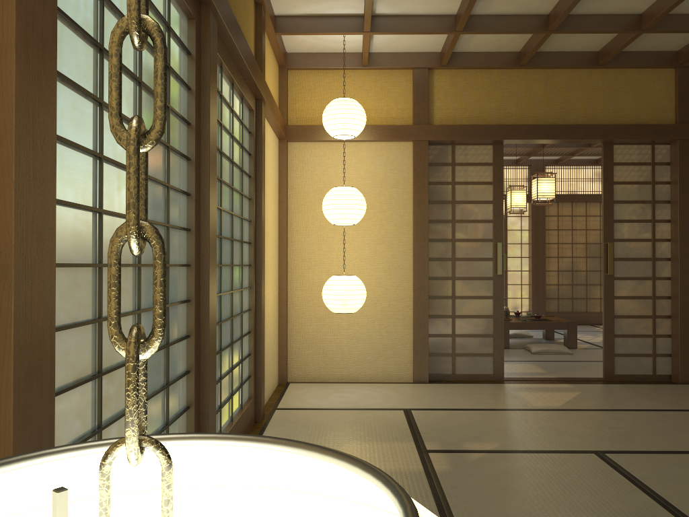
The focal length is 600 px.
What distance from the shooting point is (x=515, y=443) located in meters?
3.58

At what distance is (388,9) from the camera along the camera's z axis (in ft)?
15.0

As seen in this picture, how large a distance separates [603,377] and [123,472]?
599 cm

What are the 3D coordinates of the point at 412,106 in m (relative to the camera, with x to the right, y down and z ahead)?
(0.63, -1.41, 5.55)

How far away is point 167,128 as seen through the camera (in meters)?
2.24

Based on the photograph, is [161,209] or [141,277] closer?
[141,277]

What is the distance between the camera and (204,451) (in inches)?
11.6

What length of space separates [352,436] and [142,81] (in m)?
2.56

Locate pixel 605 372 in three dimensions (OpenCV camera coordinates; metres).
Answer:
(2.46, 1.07, 5.61)

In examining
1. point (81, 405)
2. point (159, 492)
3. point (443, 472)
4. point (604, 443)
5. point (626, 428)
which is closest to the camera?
point (159, 492)

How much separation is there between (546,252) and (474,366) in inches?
231

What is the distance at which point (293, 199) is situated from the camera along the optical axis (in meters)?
5.55

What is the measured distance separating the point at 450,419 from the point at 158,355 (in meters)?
2.56

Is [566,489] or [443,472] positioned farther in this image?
[443,472]

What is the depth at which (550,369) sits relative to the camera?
20.2ft

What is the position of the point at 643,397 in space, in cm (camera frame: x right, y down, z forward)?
(243, 113, 484)

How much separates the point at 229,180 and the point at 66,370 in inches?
80.5

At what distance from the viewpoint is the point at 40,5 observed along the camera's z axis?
1.20 metres

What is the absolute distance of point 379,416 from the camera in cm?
423

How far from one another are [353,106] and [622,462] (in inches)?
122

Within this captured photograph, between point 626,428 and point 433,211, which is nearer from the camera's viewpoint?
point 626,428

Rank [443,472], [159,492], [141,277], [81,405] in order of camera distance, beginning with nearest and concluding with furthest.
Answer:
[159,492] < [81,405] < [141,277] < [443,472]

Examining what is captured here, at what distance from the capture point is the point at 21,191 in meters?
1.13
